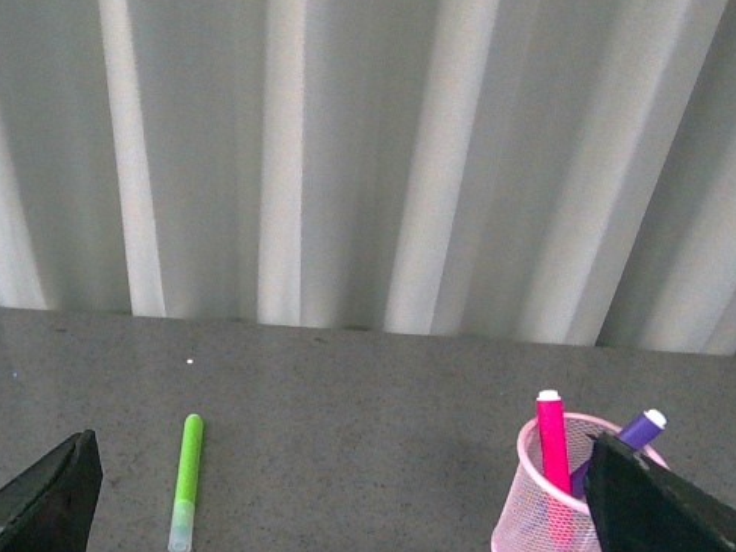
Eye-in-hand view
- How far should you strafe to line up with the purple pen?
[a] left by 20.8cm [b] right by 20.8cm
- [b]
